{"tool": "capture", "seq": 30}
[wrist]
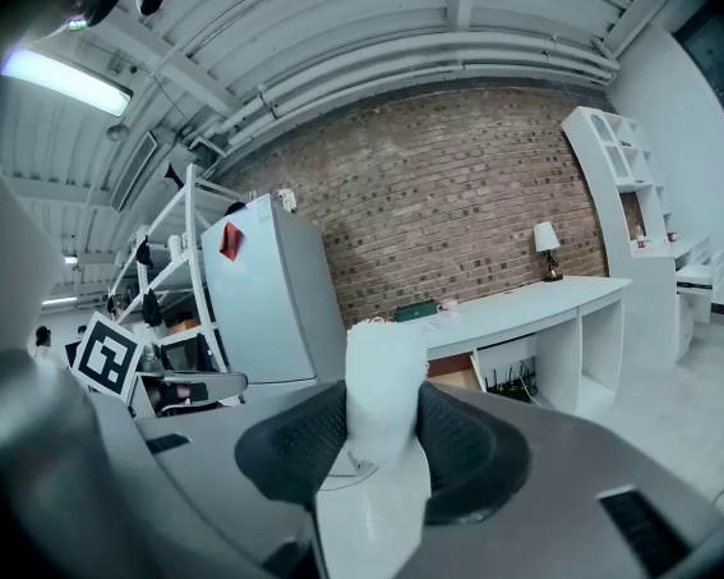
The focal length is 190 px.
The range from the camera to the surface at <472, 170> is 116 cm.
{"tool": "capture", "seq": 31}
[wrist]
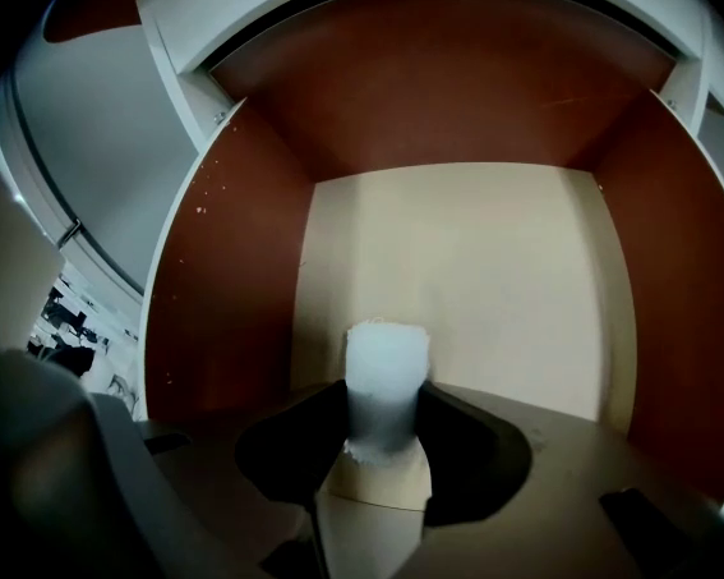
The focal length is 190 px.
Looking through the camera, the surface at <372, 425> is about 9 cm away.
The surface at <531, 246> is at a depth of 10 cm.
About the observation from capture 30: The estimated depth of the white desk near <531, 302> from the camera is 78 cm.
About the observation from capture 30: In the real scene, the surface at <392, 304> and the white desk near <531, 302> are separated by 88 cm, point to point.
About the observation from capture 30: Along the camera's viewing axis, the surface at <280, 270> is 84 cm out.
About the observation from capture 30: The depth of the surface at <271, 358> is 89 cm.
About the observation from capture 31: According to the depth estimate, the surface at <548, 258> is 10 cm from the camera.
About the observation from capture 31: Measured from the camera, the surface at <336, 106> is 10 cm away.
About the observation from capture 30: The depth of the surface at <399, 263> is 134 cm.
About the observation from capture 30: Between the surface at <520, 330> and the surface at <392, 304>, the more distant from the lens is the surface at <392, 304>.
